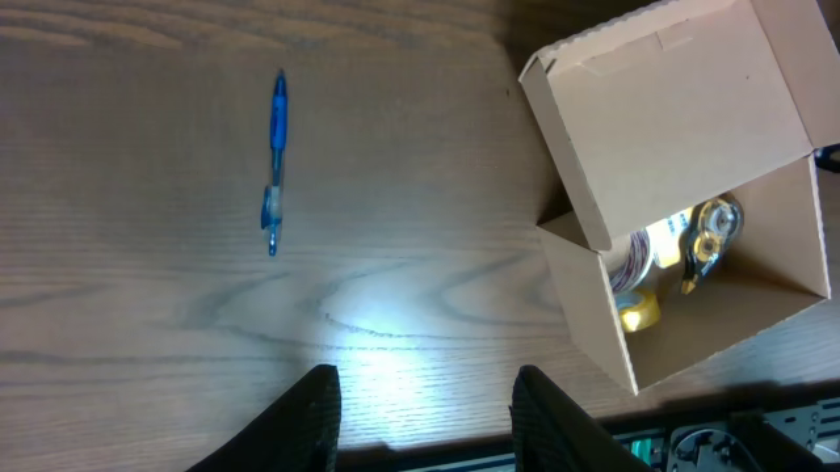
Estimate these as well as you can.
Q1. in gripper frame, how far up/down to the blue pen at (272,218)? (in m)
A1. down: 0.068

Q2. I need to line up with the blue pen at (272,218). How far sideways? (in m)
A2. left: 0.123

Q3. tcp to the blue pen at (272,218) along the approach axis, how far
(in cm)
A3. 24.8

